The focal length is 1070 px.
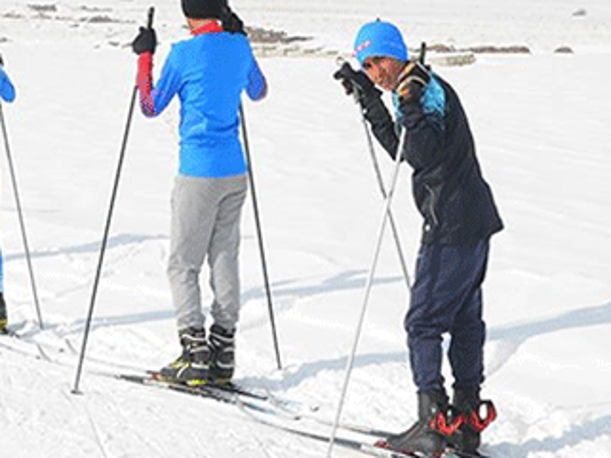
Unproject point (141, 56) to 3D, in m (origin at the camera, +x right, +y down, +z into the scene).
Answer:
(-0.91, -0.96, 5.90)

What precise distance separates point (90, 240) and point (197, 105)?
12.1 ft

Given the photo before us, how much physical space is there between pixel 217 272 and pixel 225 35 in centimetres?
137

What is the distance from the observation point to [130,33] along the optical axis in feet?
129

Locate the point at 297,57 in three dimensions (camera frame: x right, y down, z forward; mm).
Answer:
(-207, -4202, 26183)

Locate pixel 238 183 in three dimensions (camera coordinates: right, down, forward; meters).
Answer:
(-0.39, -0.26, 6.14)

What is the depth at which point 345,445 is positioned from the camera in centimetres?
534

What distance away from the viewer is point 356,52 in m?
4.99

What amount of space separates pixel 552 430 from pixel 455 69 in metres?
17.6

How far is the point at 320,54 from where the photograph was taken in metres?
27.8

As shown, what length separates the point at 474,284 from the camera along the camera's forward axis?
515 cm

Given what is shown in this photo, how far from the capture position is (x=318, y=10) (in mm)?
60423

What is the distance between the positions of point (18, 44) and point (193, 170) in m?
26.7

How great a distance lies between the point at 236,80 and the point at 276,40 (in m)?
30.7

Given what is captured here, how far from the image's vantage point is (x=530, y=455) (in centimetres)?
538

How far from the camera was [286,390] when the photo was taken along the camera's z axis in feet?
20.5

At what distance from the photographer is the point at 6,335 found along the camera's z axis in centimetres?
693

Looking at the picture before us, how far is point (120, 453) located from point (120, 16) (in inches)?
1971
